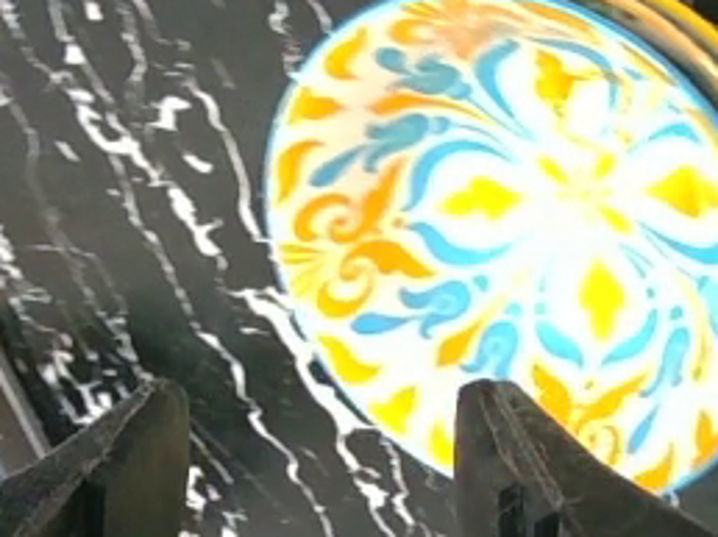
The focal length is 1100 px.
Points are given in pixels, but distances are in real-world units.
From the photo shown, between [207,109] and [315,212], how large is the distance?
0.416 feet

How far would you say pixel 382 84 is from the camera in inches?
9.80

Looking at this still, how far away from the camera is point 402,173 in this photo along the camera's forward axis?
27.5 centimetres

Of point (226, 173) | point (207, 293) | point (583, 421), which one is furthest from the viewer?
point (207, 293)

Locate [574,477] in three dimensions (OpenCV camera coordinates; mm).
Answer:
(20, 20, 103)

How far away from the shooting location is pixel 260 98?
1.189 feet

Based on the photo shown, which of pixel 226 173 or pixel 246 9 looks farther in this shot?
pixel 226 173

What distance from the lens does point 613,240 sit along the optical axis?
10.42 inches

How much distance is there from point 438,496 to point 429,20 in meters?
0.20

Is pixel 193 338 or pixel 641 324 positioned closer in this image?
pixel 641 324

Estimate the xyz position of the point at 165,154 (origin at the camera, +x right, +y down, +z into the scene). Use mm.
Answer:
(-69, -41, 396)

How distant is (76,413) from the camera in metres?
0.48

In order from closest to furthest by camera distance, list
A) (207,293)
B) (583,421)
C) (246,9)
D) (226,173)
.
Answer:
(583,421)
(246,9)
(226,173)
(207,293)

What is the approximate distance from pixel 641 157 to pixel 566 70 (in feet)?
0.09

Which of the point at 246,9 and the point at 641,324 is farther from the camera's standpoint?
the point at 246,9

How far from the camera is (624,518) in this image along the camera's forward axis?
3.64 inches

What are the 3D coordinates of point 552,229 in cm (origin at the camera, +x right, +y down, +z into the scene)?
(4.8, -1.0, 27.3)

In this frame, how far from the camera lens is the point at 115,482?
11.0 cm

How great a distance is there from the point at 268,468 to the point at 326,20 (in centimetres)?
17.3

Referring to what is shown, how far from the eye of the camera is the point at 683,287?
256 mm

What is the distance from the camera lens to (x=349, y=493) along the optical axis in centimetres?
39.5

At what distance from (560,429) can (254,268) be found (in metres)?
0.28
